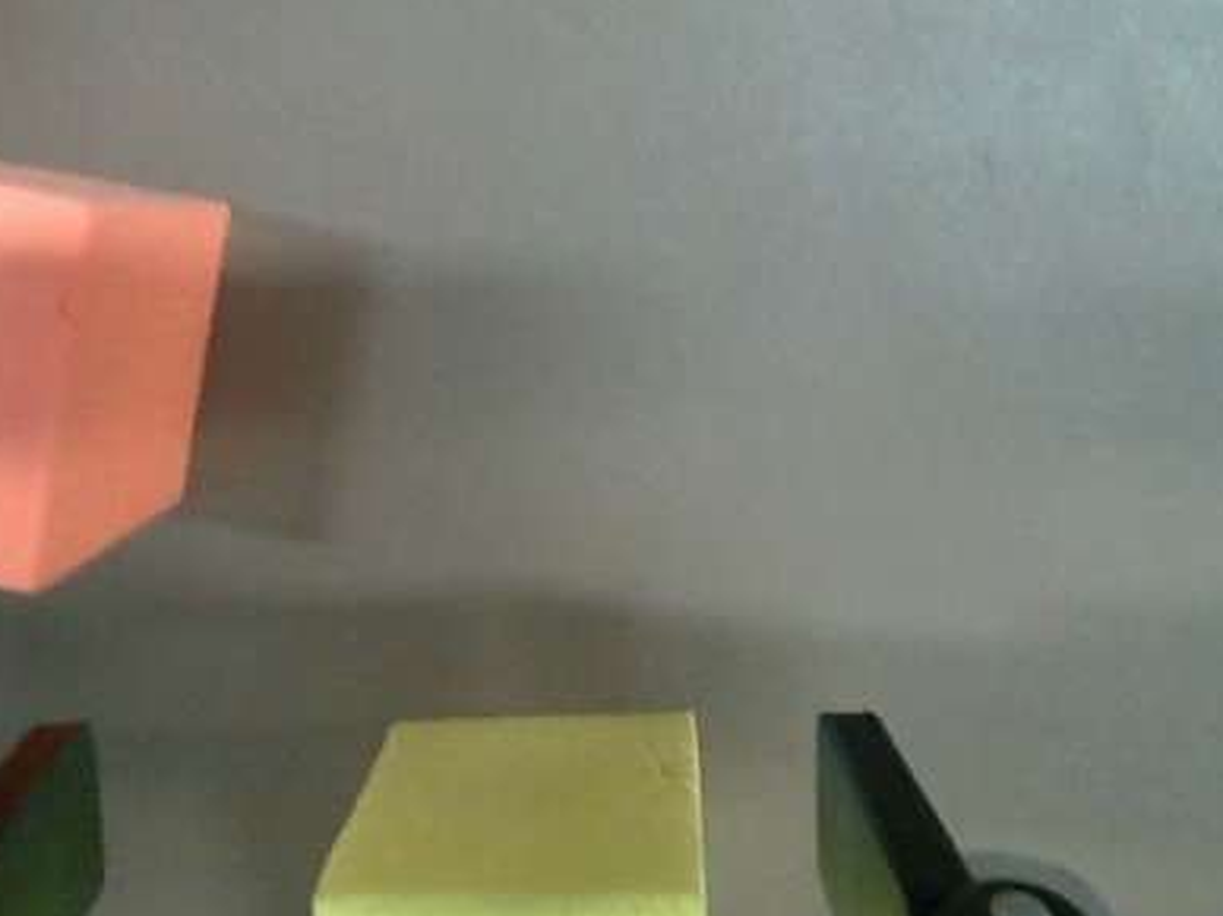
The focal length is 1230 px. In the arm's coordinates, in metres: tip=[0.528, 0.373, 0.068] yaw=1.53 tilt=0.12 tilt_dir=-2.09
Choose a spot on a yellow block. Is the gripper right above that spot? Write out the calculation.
Yellow block: at (519, 873)
Going straight down, the gripper lands at: (521, 578)
Offset right in the picture ~ 0.006 m
Offset up in the picture ~ -0.026 m
Picture right, in the arm's axes = (cos(yaw), sin(yaw)) = (cos(1.53), sin(1.53)) = (0.041, 0.999)
Picture up, in the arm's axes = (-sin(yaw), cos(yaw)) = (-0.999, 0.041)
Move = offset right * picture right + offset up * picture up = 0.006 * (0.041, 0.999) + (-0.026) * (-0.999, 0.041) = (0.026, 0.005) m
Goal = tip + move = (0.528, 0.373) + (0.026, 0.005) = (0.554, 0.378) m
Distance to move = sqrt(0.026**2 + 0.005**2) = 0.026 m
Lined up (within 0.02 m)? 0.026 >= 0.02, so no
